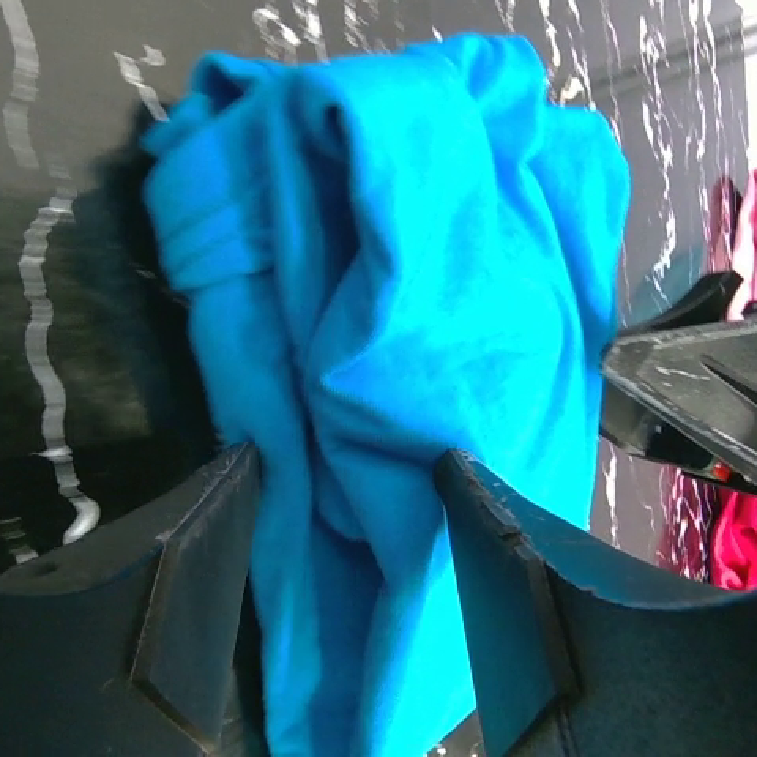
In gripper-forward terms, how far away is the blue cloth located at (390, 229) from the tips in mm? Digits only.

23

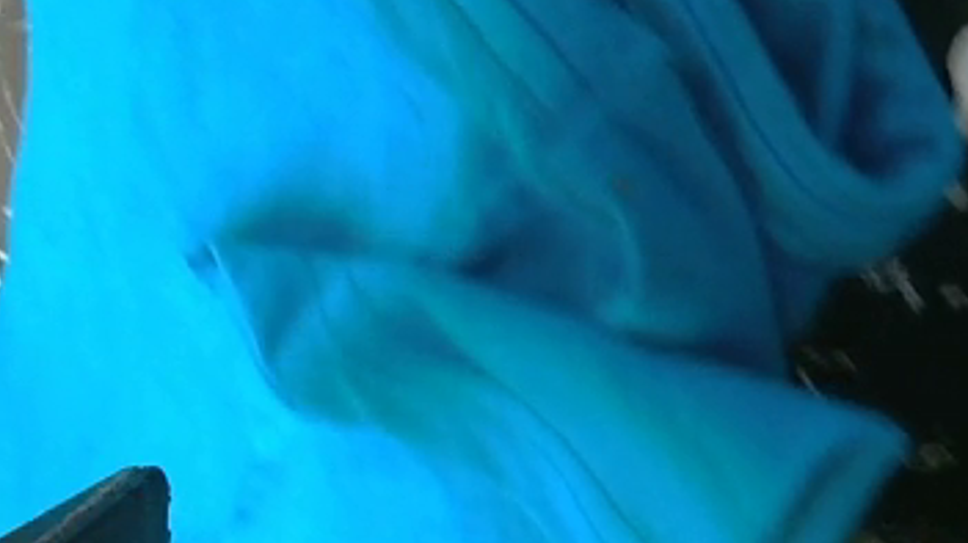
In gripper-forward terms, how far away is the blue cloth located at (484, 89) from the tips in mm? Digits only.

12

